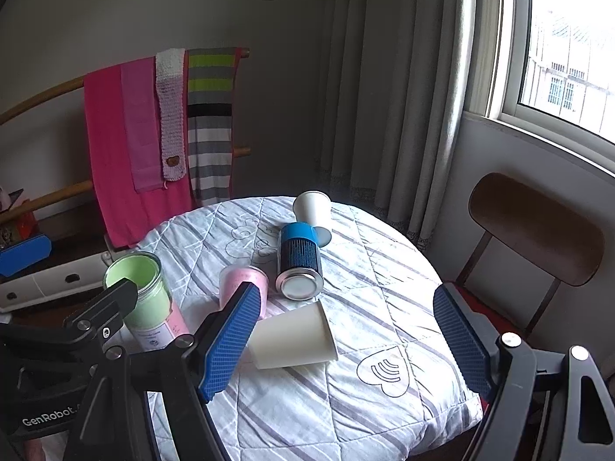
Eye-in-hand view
nearer the camera, the pink cup at pixel column 232, row 275 or the white paper cup at pixel column 298, row 336: the white paper cup
the can at pixel column 300, row 277 width across: 5.7 centimeters
estimated depth of the can at pixel column 300, row 277: 33.3 centimeters
